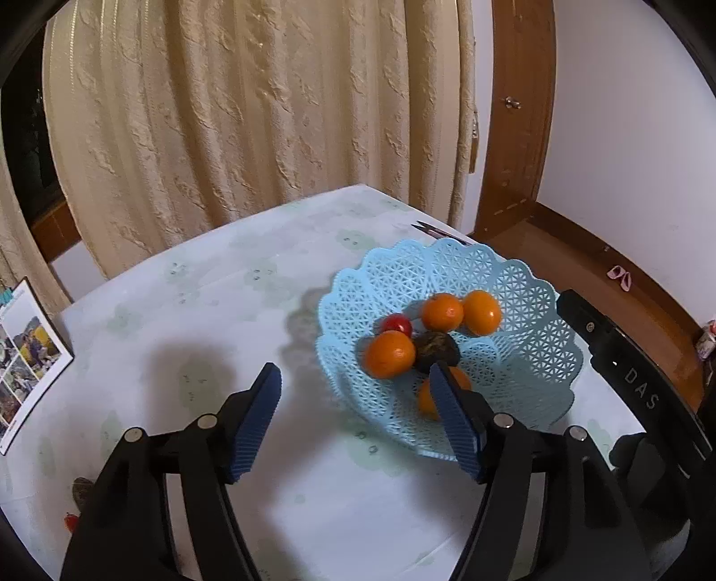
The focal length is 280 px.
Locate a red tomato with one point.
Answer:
[398,325]

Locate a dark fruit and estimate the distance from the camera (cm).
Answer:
(436, 349), 20.6 cm

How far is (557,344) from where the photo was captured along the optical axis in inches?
7.22

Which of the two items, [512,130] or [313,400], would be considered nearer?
[313,400]

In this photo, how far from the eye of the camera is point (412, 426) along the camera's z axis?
16.3 cm

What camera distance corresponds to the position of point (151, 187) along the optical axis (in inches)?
15.67

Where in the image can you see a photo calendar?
(27, 352)

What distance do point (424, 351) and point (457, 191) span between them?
0.876 meters

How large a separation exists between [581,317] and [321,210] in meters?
0.414

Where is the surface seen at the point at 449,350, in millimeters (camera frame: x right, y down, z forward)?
(74, 43, 207)

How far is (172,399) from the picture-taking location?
0.672ft

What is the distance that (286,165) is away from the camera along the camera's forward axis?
0.560 meters

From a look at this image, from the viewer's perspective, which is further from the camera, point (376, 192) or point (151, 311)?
point (376, 192)

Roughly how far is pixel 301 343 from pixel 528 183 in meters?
2.148

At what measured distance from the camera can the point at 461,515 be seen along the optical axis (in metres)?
0.133

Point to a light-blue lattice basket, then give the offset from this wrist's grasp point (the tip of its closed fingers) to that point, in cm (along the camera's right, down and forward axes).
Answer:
(514, 277), offset (15.9, -5.2, 11.1)

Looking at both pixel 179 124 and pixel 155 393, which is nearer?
pixel 155 393

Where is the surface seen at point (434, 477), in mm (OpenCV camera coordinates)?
(56, 129, 158)

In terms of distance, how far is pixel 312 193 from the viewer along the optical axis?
2.501ft

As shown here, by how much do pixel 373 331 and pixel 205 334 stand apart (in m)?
0.179

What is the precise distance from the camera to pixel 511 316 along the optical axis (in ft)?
0.779
